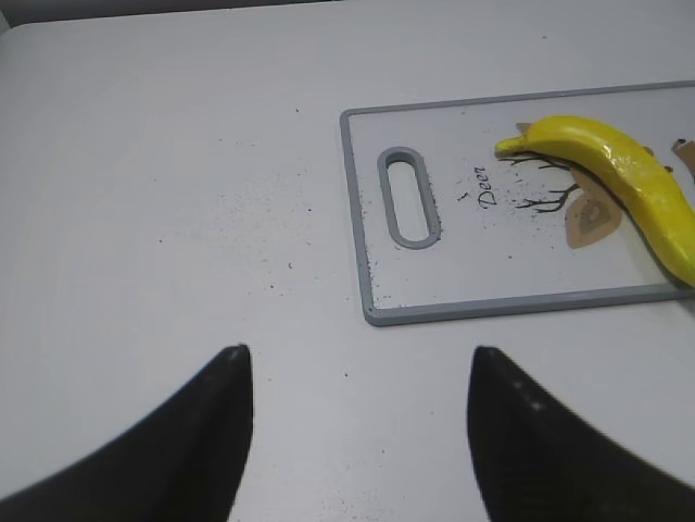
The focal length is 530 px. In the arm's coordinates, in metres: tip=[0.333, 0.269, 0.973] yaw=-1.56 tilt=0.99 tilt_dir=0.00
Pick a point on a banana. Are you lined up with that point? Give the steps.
Banana: pixel (637, 179)
Going straight down, the gripper lands: below the image
Error right in the image ≈ 0.210 m
Error up in the image ≈ 0.230 m
Image right, in the arm's axes = (cos(yaw), sin(yaw)) = (cos(-1.56), sin(-1.56)) = (0.011, -1.000)
Image up, in the arm's axes = (-sin(yaw), cos(yaw)) = (1.000, 0.011)
Move = error right × image right + error up × image up = 0.210 × (0.011, -1.000) + 0.230 × (1.000, 0.011) = (0.232, -0.207) m
New position = tip + move = (0.333, 0.269) + (0.232, -0.207) = (0.565, 0.062) m
Distance to move = √(0.232² + (-0.207)²) = 0.311 m
Lined up (within 0.02 m)? 0.311 ≥ 0.02, so no
